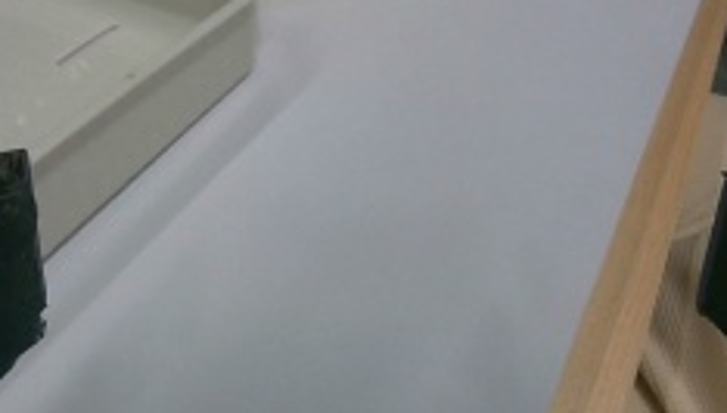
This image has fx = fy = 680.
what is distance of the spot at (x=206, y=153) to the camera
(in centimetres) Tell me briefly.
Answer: 23.3 cm.
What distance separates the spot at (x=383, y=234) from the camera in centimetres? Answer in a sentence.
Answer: The depth is 21.3 cm.
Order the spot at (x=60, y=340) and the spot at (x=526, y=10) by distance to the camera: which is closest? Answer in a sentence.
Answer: That's the spot at (x=60, y=340).
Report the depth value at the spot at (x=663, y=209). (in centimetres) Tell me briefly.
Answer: Around 22.9 cm.
